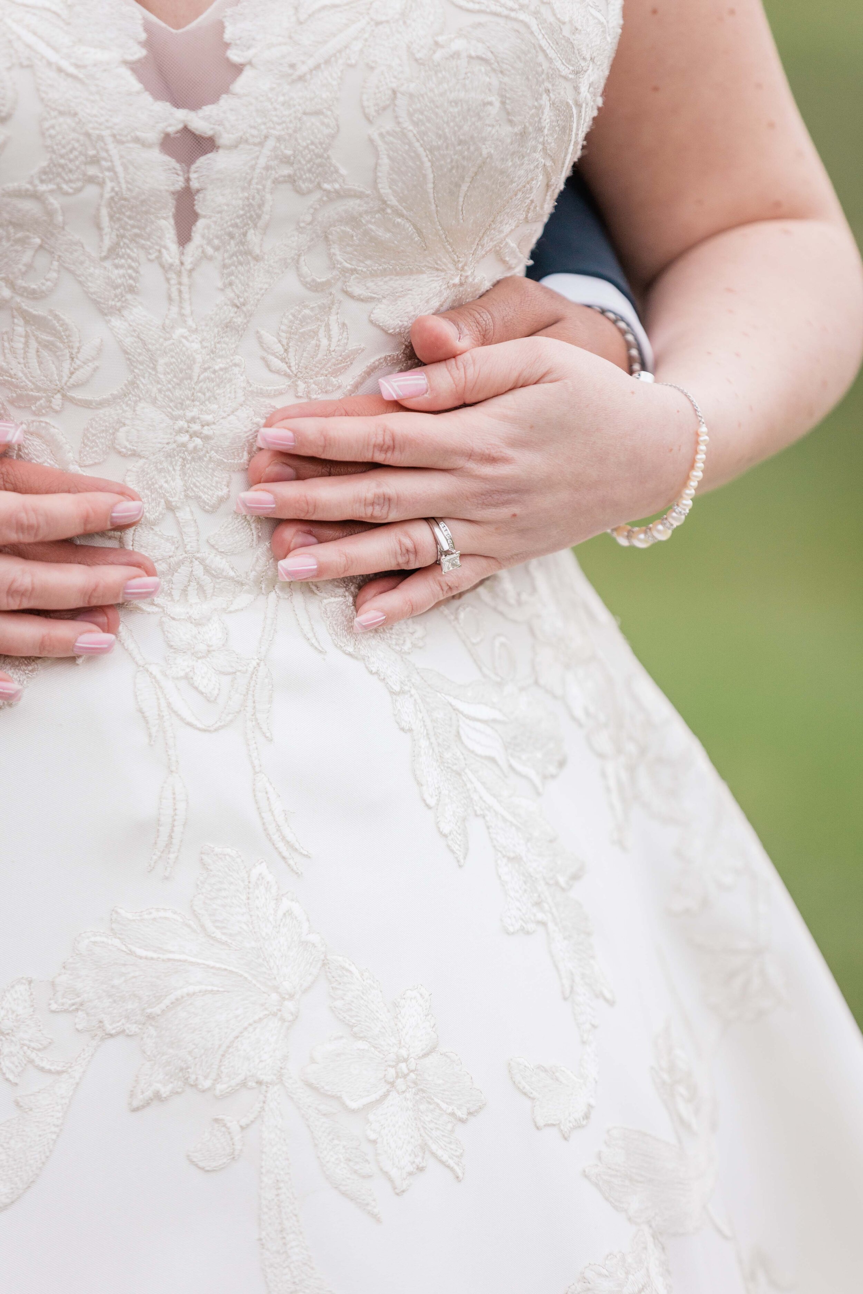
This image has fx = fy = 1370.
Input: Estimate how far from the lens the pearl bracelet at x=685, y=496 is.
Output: 20.6 inches.
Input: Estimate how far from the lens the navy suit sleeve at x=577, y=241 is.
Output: 22.1 inches.
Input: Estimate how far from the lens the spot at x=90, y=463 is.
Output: 16.6 inches.
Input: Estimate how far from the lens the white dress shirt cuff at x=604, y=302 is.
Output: 21.1 inches.
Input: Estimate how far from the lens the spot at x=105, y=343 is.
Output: 16.1 inches.
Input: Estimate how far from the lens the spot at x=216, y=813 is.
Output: 16.1 inches.
